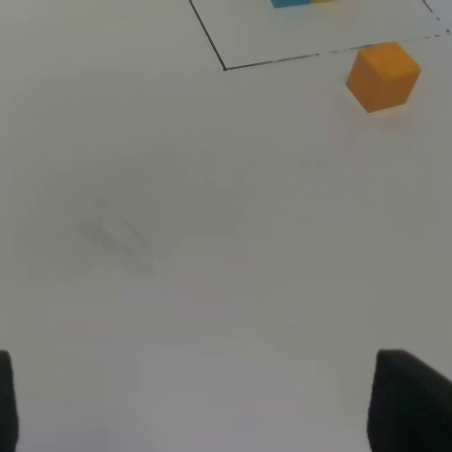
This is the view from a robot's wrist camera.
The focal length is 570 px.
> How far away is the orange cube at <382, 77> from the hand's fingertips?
Approximately 0.412 m.
